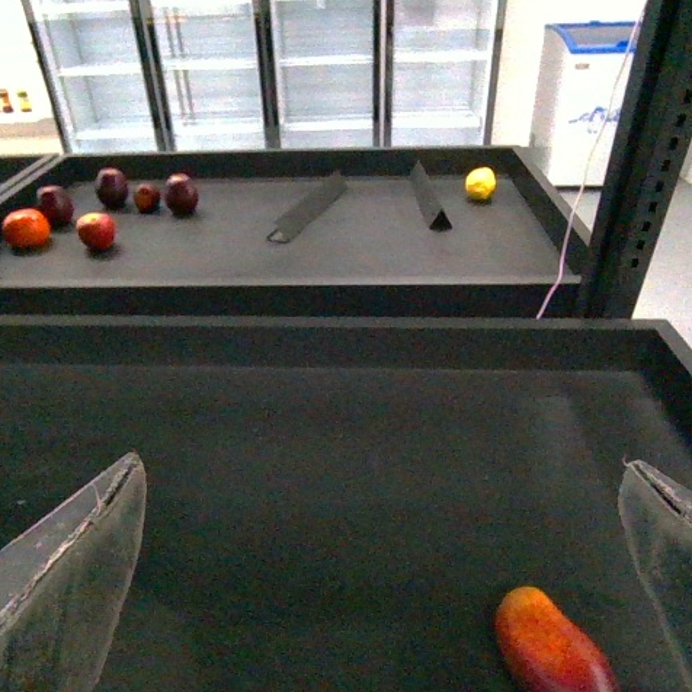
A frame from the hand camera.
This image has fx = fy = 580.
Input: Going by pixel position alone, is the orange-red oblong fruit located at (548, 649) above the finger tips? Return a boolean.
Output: false
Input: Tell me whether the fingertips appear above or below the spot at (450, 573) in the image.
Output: above
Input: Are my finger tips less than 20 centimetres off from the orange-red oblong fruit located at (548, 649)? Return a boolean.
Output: false
